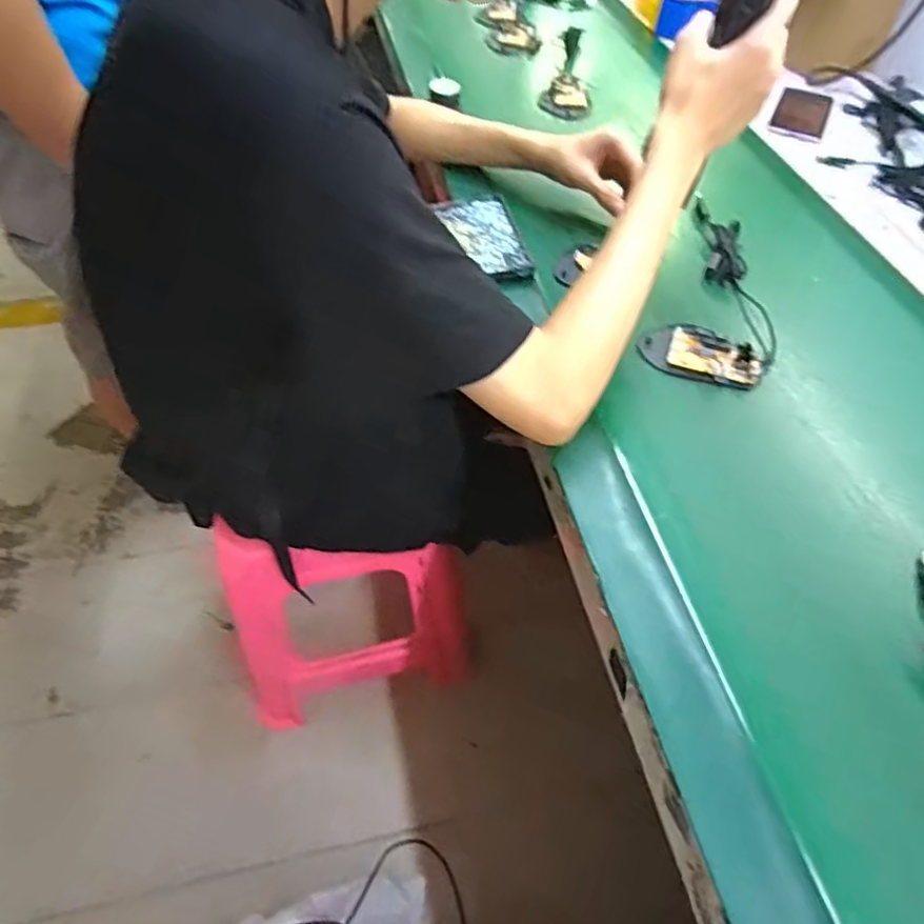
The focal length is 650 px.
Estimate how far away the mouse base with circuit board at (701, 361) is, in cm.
60.0
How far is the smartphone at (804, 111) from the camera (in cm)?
93.8
